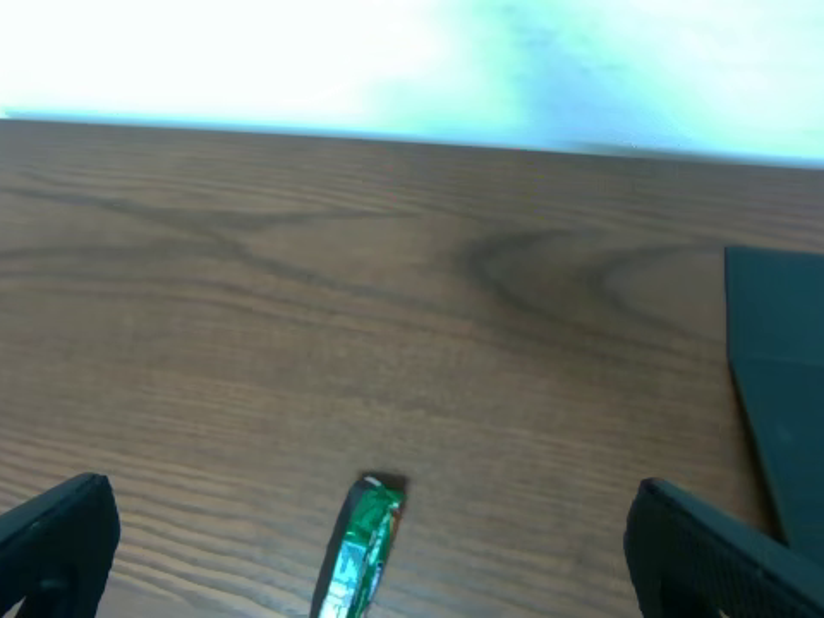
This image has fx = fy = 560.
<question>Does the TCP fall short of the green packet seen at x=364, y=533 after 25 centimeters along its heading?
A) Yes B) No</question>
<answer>B</answer>
